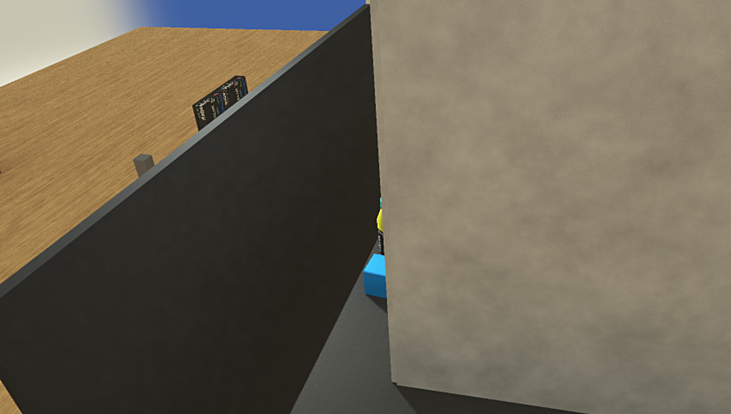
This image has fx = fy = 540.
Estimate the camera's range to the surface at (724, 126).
From where the picture was taken, the surface at (724, 126) is about 0.409 m away.
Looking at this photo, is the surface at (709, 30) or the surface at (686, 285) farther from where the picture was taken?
Between the surface at (709, 30) and the surface at (686, 285), the more distant from the lens is the surface at (686, 285).
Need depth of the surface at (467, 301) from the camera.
Relative to the camera, the surface at (467, 301) sits at a depth of 0.562 m.
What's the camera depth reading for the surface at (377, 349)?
The surface at (377, 349) lies at roughly 0.710 m from the camera.
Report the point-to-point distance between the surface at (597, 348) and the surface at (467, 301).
A straight line from the surface at (597, 348) to the surface at (467, 301) would be 0.141 m long.
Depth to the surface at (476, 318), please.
From where the picture was taken, the surface at (476, 318) is about 0.572 m away.
